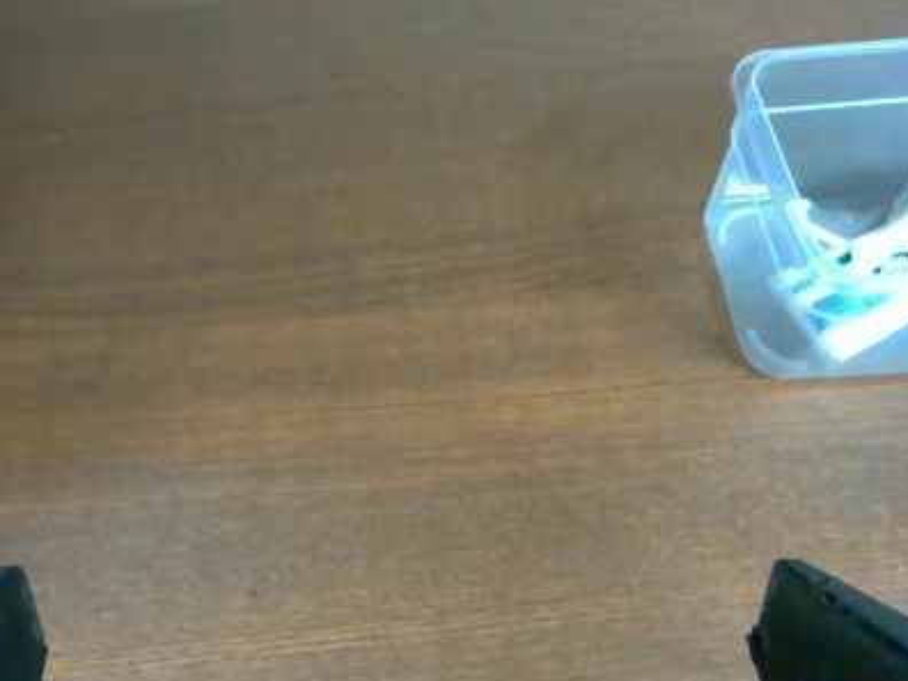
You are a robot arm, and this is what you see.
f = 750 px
[request] How much does the wrist need to advance for the fingertips to be even with the container @ (849, 106) in millimetres?
[reply] 304
[request] What's the left-right and up-down distance between where the gripper is pointing and the container @ (849, 106) in millimetres?
[reply] right 216 / up 16
